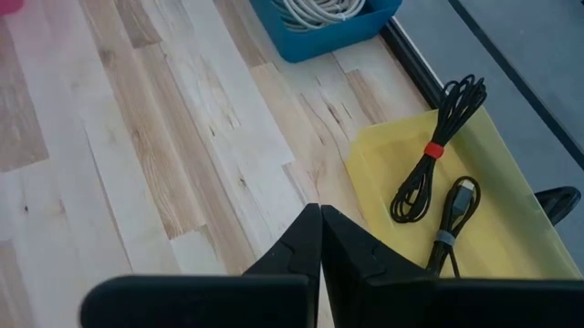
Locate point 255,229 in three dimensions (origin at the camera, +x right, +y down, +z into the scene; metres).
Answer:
(-0.044, 0.074, 0.348)

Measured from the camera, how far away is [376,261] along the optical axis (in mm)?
63

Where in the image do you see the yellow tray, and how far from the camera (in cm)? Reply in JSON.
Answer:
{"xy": [401, 156], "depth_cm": 41.0}

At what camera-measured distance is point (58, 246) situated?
12.28 inches

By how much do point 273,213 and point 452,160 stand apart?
0.266m

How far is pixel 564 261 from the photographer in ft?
1.136

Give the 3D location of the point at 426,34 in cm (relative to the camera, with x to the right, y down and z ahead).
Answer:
(79.5, -78.5, 174.0)

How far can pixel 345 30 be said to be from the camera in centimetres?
41.2

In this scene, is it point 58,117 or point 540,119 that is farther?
point 540,119

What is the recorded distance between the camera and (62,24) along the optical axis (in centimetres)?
40.0

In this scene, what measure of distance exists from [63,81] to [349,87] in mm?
381

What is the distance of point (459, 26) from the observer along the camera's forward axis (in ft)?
5.918

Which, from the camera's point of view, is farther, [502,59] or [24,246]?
[502,59]

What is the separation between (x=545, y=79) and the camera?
1.739 meters

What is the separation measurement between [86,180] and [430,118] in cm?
42.8

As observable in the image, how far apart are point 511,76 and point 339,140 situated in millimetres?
1851

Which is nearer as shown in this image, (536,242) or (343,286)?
(343,286)

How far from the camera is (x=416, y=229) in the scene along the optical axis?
14.82 inches
